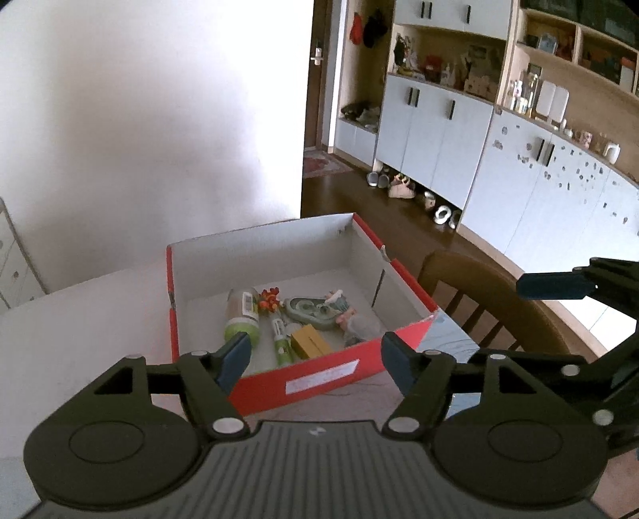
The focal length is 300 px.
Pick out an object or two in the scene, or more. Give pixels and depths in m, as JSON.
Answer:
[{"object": "red box", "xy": [328, 377], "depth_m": 0.286}, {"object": "white tabletop", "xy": [80, 327], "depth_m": 0.344}, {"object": "small orange-and-red toy", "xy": [268, 300], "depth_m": 0.389}, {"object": "yellow block", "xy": [310, 341], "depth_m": 0.337}, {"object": "slim green tube", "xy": [280, 339], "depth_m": 0.351}, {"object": "green-capped bottle", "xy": [241, 315], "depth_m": 0.344}]

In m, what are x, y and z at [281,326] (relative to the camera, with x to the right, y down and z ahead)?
(-0.044, 0.077, 0.371)

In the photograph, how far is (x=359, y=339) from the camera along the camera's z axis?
341mm

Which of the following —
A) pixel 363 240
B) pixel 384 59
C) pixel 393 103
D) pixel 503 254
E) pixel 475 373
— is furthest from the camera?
pixel 384 59

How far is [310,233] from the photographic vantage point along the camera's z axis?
41.9 cm

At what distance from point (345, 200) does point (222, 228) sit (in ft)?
3.840

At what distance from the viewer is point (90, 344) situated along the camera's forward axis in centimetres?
32.8

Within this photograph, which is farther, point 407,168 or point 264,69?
point 407,168

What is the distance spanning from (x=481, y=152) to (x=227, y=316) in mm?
1809

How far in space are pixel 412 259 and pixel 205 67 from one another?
56.85 inches

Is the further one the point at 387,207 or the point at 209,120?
the point at 387,207

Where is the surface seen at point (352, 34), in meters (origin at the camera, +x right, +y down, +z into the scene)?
(0.322, -2.055, 2.057)

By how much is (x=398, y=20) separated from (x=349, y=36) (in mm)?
640

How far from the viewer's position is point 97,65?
1.858ft

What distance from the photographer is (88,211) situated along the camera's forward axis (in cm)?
83.4

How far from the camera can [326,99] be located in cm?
252.8

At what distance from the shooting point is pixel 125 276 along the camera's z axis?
437 millimetres

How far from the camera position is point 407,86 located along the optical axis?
5.971ft
